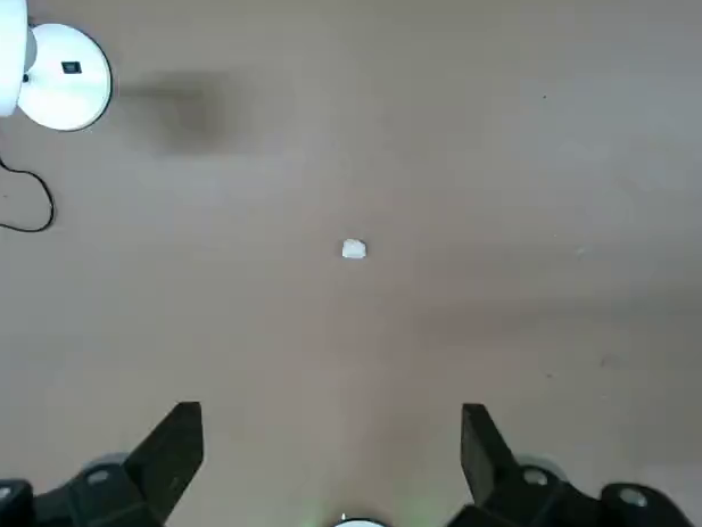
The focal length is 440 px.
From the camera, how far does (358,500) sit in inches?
27.76

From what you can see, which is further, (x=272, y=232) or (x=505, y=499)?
(x=272, y=232)

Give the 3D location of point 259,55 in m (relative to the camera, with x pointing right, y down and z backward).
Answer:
(-0.126, -0.288, -0.612)

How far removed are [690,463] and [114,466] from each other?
85.9 centimetres

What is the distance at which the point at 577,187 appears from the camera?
0.620 metres

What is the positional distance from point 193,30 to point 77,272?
39.4 centimetres

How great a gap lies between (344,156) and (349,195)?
0.055m

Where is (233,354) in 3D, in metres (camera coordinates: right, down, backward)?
(-0.179, 0.140, -0.677)

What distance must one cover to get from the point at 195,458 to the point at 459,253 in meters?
0.551

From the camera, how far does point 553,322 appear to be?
650 millimetres

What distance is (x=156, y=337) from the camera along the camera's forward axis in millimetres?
679

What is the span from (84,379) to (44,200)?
280mm

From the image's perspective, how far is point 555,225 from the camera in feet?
2.065

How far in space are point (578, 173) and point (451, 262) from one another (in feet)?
0.715

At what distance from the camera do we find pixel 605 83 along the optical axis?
59.8 centimetres

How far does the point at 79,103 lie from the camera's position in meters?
0.627

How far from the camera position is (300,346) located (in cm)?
67.1

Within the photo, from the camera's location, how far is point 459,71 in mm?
604

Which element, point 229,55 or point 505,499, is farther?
point 229,55

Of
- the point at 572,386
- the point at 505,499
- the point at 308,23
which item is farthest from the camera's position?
the point at 572,386

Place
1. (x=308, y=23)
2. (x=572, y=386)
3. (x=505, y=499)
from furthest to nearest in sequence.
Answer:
(x=572, y=386)
(x=308, y=23)
(x=505, y=499)

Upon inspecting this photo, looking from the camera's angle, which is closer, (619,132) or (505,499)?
(505,499)

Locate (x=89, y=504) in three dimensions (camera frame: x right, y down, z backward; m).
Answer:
(-0.052, 0.048, -0.087)
